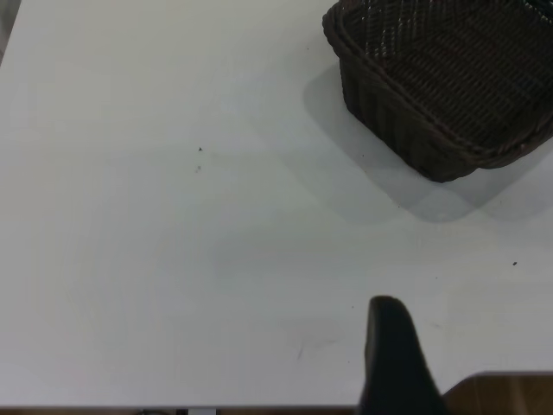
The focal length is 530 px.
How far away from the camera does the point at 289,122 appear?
51.9 centimetres

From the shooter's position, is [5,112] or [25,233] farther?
[5,112]

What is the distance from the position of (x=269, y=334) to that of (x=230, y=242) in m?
0.087

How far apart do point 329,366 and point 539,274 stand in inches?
7.66

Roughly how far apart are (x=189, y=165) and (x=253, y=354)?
0.610ft

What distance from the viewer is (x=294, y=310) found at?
0.433 metres

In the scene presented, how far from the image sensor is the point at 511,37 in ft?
1.803

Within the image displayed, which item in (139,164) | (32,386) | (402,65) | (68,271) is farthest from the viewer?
(402,65)

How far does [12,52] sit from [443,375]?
1.712ft

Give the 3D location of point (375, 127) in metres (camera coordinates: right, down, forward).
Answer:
(0.087, -0.081, 0.498)

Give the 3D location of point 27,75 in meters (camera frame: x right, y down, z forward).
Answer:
(-0.259, -0.141, 0.544)

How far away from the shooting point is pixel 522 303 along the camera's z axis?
43.7cm

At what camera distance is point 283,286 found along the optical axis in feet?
1.450

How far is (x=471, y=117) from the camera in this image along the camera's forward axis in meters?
0.510

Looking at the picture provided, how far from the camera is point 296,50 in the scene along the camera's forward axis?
56.1 centimetres

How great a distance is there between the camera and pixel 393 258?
17.86 inches

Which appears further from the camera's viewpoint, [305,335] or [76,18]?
[76,18]

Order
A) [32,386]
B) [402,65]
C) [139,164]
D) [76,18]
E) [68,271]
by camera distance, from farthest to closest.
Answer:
[76,18], [402,65], [139,164], [68,271], [32,386]

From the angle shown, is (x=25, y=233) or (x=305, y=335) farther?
(x=25, y=233)

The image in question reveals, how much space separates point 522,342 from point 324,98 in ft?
0.938

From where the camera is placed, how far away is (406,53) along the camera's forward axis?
0.539 meters

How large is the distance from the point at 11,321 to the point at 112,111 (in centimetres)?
21.6

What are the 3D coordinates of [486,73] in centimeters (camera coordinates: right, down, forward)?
(20.3, -14.0, 53.0)
